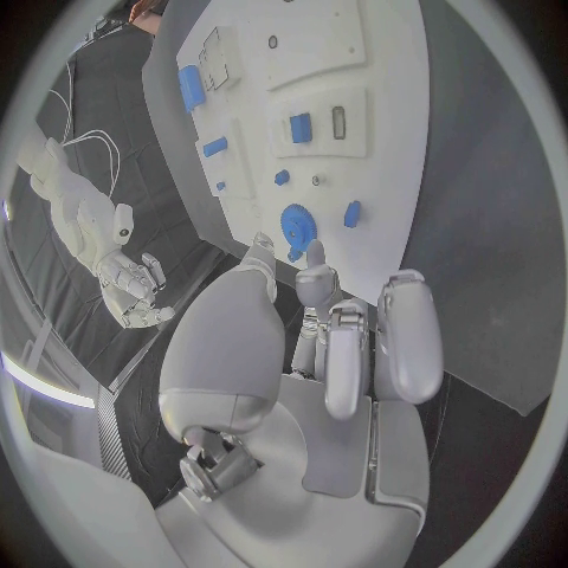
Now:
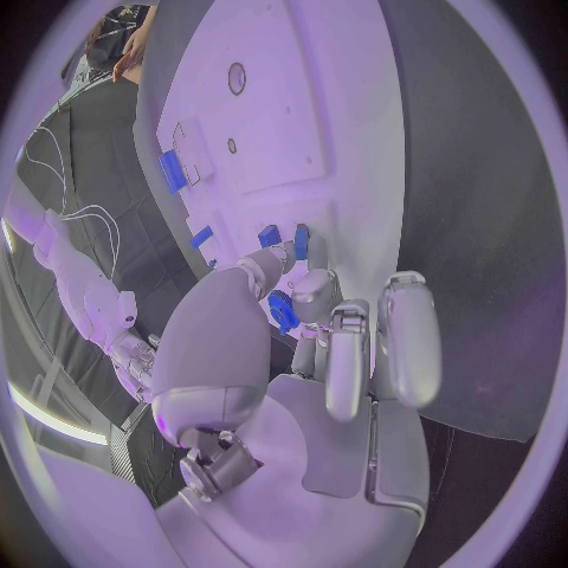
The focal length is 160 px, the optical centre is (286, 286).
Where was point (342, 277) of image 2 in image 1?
[371, 169]
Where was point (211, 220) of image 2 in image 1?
[228, 130]
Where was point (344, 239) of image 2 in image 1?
[377, 125]
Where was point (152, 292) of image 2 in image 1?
[146, 246]
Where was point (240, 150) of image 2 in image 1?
[281, 46]
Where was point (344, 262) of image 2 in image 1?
[375, 150]
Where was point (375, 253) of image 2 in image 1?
[406, 139]
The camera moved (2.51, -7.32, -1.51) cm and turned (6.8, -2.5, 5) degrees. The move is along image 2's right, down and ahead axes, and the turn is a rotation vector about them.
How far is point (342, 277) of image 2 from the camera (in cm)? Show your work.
Match in image 1: (371, 169)
Lens distortion: too large to triangulate
Depth by eye ≈ 14.6 cm
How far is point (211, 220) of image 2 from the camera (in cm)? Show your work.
Match in image 1: (228, 130)
Lens distortion: too large to triangulate
Depth by eye ≈ 23.1 cm
